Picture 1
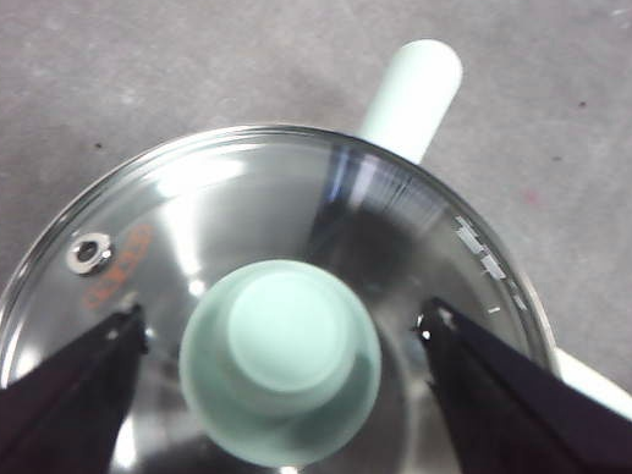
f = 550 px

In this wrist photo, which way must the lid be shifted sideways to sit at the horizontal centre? Right.
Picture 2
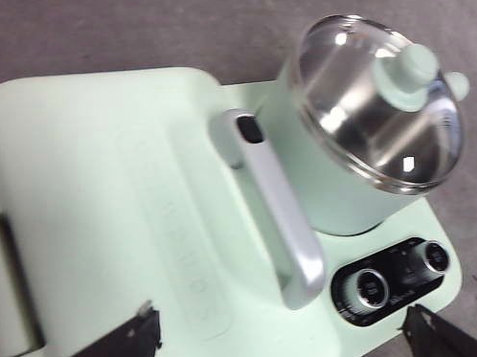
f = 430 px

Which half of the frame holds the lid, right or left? Right.
